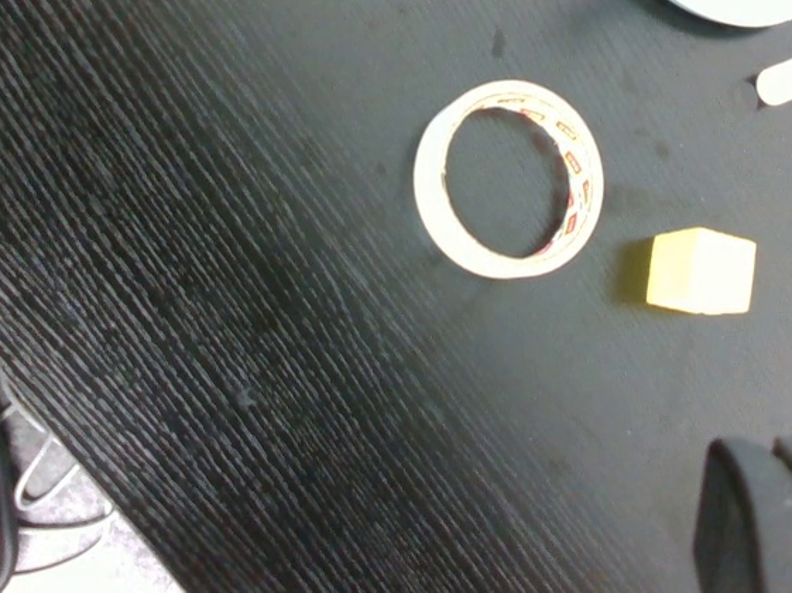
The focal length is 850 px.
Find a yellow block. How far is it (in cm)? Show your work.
Pixel: (700, 268)
Endpoints: (695, 313), (706, 229)
Apparent span = √((706 - 695)² + (313 - 229)²) = 85 px
True span ≈ 4.5 cm
Depth = focal length × true span / apparent span = 850 × 4.5 / 85 = 45.0 cm
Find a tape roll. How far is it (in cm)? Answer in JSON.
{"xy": [510, 180], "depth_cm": 45.5}
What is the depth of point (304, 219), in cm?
40.9
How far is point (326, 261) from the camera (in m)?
0.412
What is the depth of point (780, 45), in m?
0.538
